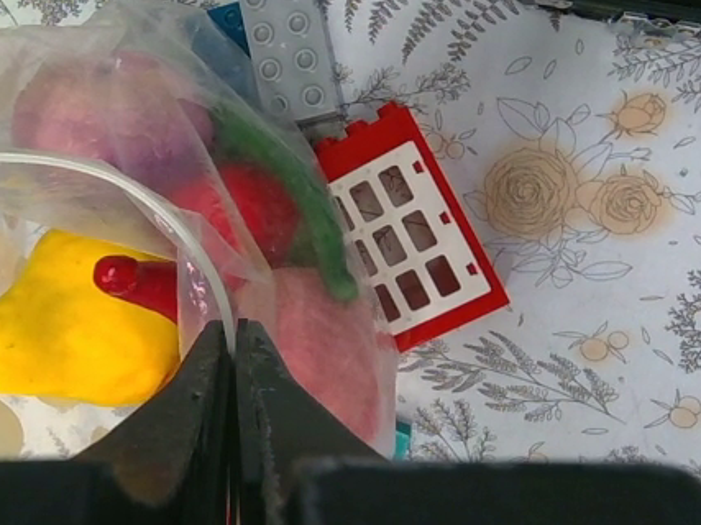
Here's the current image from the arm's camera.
more distant of the surface at column 202, row 384 / the surface at column 114, row 514: The surface at column 202, row 384
more distant of the surface at column 312, row 89 / the surface at column 465, row 414: The surface at column 465, row 414
more distant of the surface at column 529, row 307 / the surface at column 202, row 429: The surface at column 529, row 307
lens-to-surface at column 687, row 136 distance: 32.9 cm
